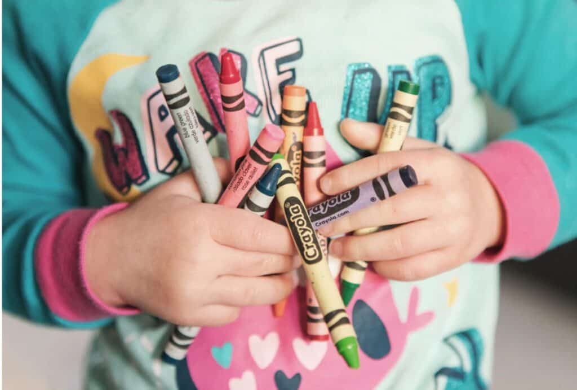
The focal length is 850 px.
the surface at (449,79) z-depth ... 363 millimeters
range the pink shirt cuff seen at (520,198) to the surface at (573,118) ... 54 millimeters
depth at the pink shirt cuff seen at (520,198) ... 357 millimeters
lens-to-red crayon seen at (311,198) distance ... 326 millimeters
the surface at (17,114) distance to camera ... 406 millimeters
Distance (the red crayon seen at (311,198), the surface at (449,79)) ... 87 millimeters
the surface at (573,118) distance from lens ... 383 millimeters
